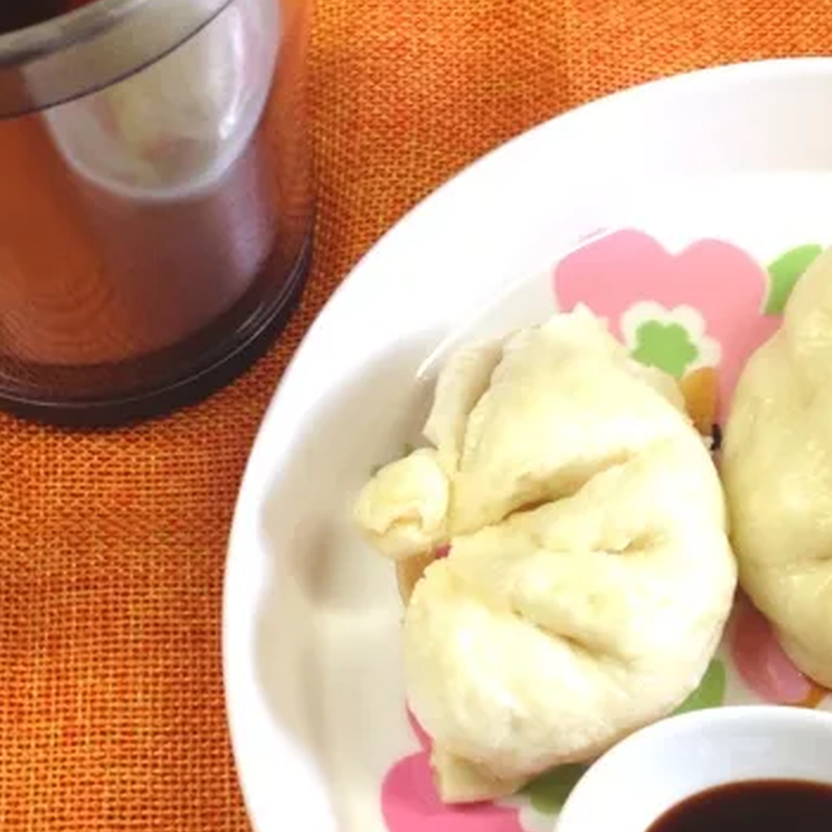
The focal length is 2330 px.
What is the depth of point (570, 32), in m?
0.475
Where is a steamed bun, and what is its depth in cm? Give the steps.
Location: (551, 553)
Opposite edges: (513, 790), (579, 311)
Span in the image = √((579 - 513)² + (790 - 311)²) = 484 px
Physical span ≈ 7.9 cm
Distance = focal length · physical span / span in the image = 2330 · 7.9 / 484 = 38.0 cm
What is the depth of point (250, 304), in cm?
42.9
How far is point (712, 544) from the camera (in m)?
0.386
